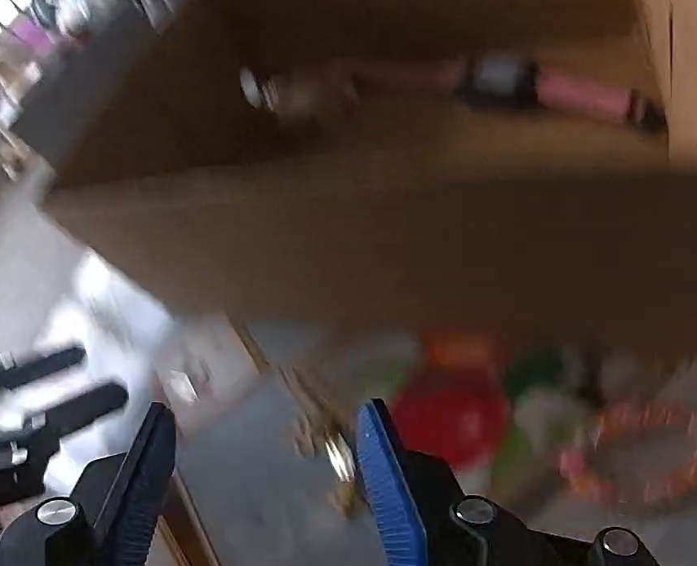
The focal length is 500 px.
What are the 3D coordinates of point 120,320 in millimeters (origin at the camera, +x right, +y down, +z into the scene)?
(-159, 26, 325)

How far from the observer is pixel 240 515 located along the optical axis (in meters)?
0.214

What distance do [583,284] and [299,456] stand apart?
144 mm

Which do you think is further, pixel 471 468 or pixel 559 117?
pixel 559 117

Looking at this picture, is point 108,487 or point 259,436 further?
point 259,436

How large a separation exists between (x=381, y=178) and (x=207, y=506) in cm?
18.3

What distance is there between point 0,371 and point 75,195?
0.106 meters

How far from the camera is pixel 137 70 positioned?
0.261m

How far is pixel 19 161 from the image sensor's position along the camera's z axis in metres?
1.887

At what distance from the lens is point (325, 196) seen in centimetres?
14.0

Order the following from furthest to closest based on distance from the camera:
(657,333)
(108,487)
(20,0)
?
1. (20,0)
2. (657,333)
3. (108,487)

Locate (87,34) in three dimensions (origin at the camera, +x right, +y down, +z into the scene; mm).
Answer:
(-729, -740, 1184)

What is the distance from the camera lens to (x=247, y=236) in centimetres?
17.8

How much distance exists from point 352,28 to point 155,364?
261mm

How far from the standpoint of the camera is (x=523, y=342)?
200 mm

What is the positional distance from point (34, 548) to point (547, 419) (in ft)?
0.592

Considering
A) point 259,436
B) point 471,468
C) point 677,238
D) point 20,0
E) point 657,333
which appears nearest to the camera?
point 677,238

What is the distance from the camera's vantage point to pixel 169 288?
265mm

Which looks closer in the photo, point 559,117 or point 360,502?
point 360,502

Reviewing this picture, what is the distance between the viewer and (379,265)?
0.564 feet

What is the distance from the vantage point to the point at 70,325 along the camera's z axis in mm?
349

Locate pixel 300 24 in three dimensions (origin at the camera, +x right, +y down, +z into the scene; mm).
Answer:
(-28, -184, 322)

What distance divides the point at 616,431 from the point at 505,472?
0.154 feet
